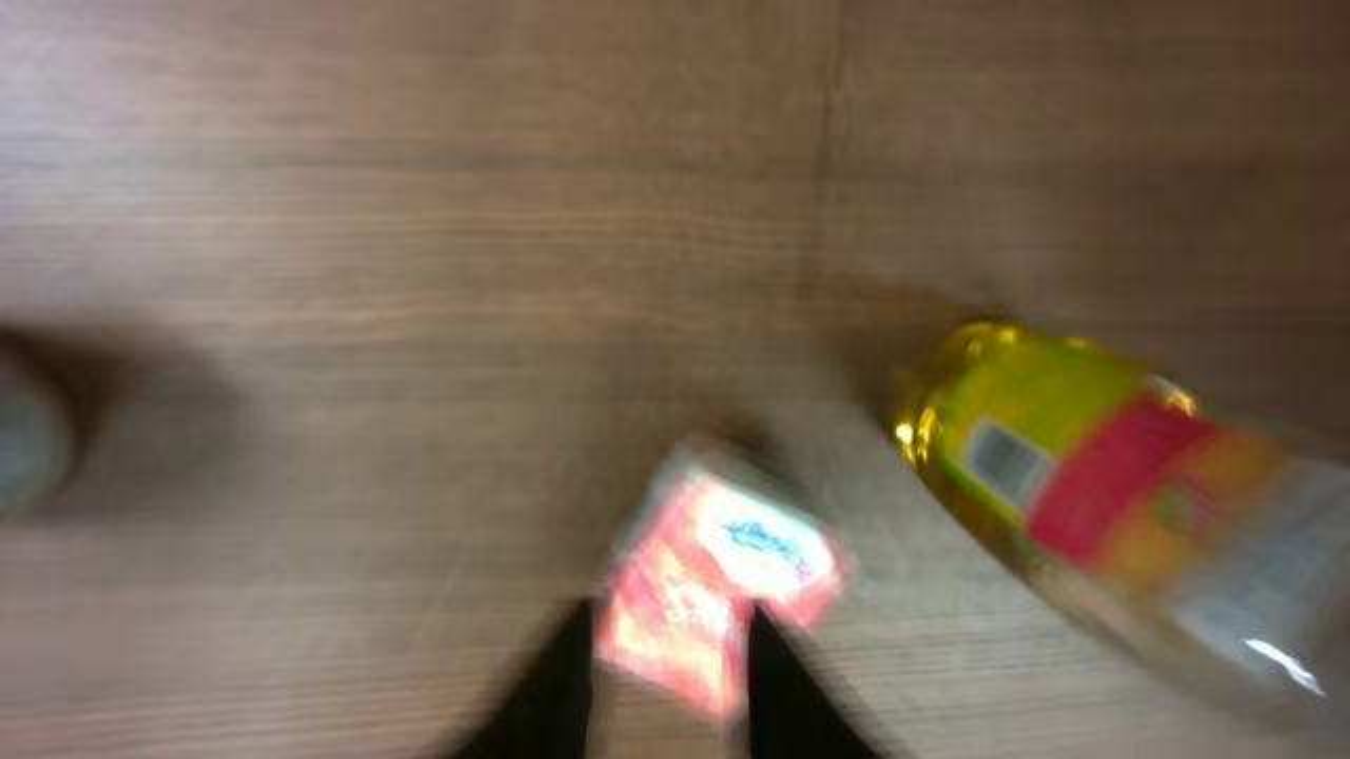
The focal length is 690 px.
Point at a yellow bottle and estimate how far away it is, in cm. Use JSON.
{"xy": [1165, 523], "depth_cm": 13.8}
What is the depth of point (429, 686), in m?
0.240
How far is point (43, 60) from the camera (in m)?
0.177
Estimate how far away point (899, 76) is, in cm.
20.0
